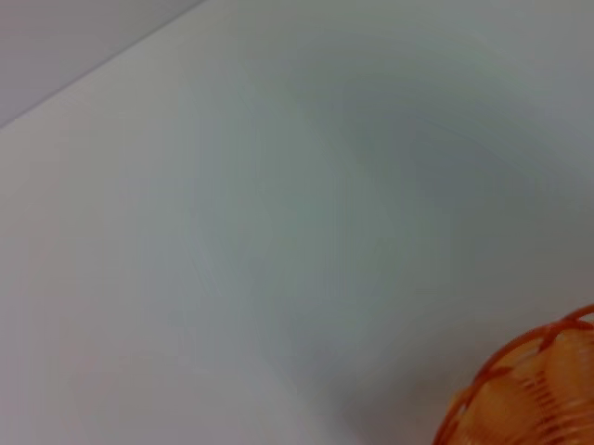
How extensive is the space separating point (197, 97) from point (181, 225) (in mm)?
69

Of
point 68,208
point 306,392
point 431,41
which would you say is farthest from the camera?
point 431,41

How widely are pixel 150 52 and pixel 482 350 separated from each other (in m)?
0.211

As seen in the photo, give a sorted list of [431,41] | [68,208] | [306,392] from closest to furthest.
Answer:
[306,392] → [68,208] → [431,41]

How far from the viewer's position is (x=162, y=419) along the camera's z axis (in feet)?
0.707

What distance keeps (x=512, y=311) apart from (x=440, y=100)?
4.21 inches

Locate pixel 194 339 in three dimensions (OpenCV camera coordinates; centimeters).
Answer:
(-3.9, 4.6, 22.8)

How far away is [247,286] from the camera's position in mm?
237

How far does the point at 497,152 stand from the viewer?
26.3 cm

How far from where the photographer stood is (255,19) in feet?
0.978

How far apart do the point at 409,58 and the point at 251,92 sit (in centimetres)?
8.2

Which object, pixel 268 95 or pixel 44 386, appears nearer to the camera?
pixel 44 386

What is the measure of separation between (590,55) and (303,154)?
156 mm

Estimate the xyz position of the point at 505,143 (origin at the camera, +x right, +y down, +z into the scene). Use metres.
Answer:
(0.100, -0.038, 0.266)

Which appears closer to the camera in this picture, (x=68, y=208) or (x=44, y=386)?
(x=44, y=386)

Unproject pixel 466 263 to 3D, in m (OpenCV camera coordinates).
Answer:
(0.074, 0.016, 0.241)

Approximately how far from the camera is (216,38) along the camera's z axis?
0.293 metres

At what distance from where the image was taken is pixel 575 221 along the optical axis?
0.248 metres

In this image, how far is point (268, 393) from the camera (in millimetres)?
219

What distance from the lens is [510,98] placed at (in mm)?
276

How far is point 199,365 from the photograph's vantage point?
0.224 metres

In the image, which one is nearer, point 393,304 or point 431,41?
point 393,304

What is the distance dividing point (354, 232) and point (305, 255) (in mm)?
24
